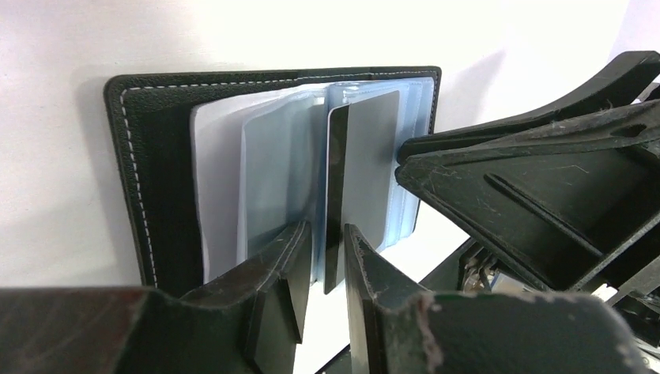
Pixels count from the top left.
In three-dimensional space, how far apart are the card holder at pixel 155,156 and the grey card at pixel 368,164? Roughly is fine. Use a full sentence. Measured point to point, the card holder at pixel 155,156 and the grey card at pixel 368,164 are 9 cm apart.
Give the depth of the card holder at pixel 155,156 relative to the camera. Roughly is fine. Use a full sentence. By my estimate, the card holder at pixel 155,156 is 10 cm from the camera.
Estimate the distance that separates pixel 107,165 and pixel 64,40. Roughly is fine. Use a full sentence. A straight line from pixel 107,165 to pixel 64,40 would be 3 cm long.
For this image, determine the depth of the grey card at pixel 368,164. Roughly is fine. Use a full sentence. The grey card at pixel 368,164 appears at a camera distance of 16 cm.
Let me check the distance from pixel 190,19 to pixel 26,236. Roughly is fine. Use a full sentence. In the real scene, pixel 190,19 and pixel 26,236 are separated by 7 cm, point to point.
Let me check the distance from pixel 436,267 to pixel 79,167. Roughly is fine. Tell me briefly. The 3D distance between pixel 436,267 and pixel 79,167 comes to 26 cm.
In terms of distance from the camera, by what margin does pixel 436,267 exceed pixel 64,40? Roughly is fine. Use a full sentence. Taking pixel 64,40 as the reference, pixel 436,267 is farther away by 21 cm.
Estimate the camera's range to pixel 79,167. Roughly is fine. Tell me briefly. The scene depth at pixel 79,167 is 9 cm.
